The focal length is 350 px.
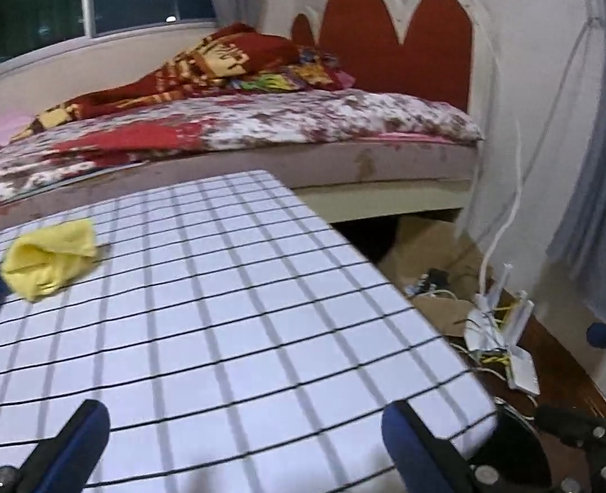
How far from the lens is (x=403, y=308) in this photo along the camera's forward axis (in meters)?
0.29

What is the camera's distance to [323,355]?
9.40 inches

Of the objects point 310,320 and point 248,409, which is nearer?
point 248,409

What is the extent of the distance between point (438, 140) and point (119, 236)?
818 mm

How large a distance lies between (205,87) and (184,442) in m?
1.46

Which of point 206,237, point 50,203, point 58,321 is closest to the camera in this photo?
point 58,321

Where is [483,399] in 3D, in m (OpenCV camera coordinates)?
(0.133, 0.099, 0.204)

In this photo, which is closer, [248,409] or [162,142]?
[248,409]

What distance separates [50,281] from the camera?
11.24 inches

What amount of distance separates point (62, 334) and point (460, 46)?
118.9cm

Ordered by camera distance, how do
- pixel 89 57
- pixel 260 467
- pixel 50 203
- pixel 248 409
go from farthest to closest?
1. pixel 89 57
2. pixel 50 203
3. pixel 248 409
4. pixel 260 467

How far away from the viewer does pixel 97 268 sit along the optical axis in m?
0.33

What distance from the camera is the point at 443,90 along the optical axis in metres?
1.00

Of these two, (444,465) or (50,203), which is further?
(50,203)

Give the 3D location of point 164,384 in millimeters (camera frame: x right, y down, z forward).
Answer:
(-93, 93, 208)

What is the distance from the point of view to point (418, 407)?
19.8cm

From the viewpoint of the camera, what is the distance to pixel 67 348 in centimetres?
22.8

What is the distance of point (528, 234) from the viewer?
874 mm

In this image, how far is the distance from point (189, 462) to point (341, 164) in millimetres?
695

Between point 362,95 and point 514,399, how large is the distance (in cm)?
84.8

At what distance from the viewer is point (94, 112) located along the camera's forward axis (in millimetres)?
1131

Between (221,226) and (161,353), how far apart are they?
210mm

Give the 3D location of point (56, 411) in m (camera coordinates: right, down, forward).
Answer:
(-0.170, 0.111, 0.174)
